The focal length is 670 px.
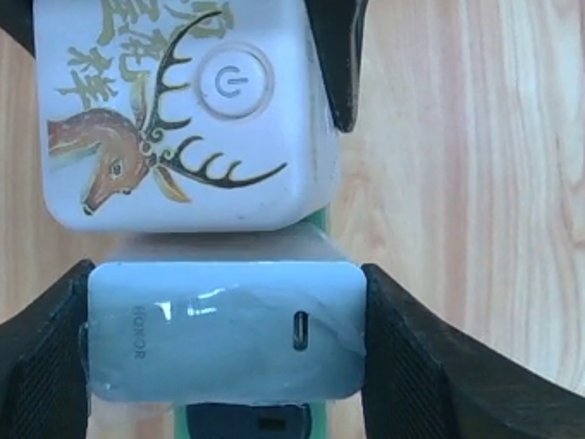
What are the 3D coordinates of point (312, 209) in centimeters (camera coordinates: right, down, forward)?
(0.4, -0.2, 13.3)

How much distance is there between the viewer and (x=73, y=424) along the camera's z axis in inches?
4.49

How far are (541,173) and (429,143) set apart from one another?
0.160ft

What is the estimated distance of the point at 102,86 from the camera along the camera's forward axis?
0.13 m

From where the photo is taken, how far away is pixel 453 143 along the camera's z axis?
0.987ft

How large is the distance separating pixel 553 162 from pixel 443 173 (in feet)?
0.15

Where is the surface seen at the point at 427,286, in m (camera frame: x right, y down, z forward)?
(0.058, 0.029, 0.300)

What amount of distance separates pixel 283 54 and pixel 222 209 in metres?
0.03

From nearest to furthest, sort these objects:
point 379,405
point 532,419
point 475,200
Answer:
point 532,419 → point 379,405 → point 475,200

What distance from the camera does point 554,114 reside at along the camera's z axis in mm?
298

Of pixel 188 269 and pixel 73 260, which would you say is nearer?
pixel 188 269

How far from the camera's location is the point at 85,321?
0.12 metres

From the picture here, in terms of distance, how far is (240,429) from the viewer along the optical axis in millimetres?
187

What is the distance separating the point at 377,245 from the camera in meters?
0.30

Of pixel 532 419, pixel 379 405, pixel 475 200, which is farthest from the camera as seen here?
pixel 475 200

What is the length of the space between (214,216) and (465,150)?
19.7 centimetres

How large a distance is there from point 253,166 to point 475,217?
0.640 feet

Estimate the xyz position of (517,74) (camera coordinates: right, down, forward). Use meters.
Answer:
(0.097, -0.063, 0.299)

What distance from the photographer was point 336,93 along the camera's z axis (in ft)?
0.50

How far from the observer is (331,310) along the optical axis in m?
0.13

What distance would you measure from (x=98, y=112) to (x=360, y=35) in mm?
59

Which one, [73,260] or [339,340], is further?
[73,260]
